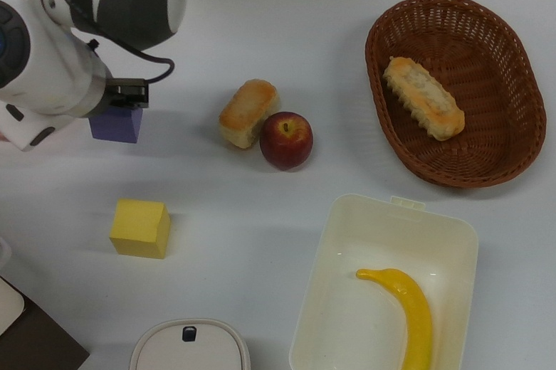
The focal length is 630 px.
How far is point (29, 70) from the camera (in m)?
0.523
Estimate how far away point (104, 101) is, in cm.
72.2
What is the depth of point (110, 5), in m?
0.548
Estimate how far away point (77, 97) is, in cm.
63.2
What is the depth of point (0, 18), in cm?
50.7
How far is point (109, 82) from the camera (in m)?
0.723
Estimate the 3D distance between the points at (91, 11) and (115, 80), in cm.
19.9
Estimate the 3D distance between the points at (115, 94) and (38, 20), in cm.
22.7
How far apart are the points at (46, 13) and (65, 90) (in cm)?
6.9
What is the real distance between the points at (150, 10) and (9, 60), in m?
0.124
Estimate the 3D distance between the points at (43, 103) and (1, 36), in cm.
8.4
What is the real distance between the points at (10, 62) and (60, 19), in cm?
8.5
